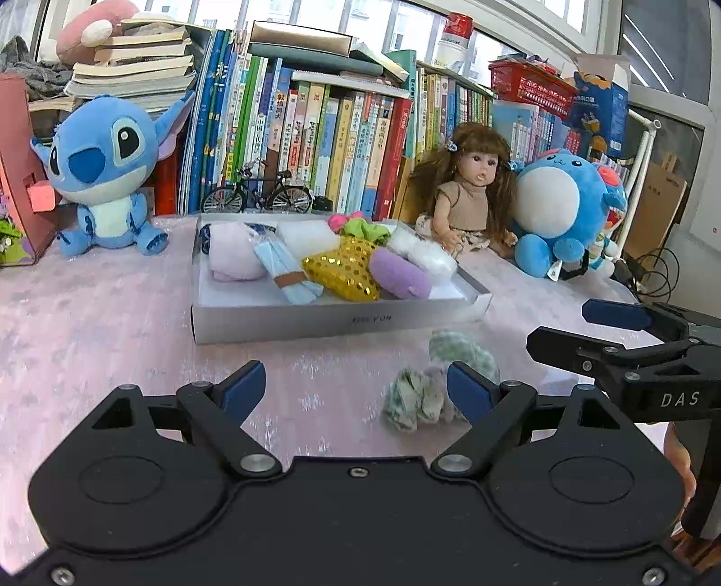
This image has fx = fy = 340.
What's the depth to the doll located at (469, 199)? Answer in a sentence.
Looking through the camera, the doll located at (469, 199) is about 53.6 centimeters away.

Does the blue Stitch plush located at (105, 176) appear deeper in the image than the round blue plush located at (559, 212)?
No.

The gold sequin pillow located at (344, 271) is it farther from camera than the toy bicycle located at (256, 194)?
No.

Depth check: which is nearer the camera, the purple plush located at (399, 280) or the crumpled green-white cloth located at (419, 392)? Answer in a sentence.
Comparing how far the purple plush located at (399, 280) and the crumpled green-white cloth located at (419, 392) are from the camera, the nearer is the crumpled green-white cloth.

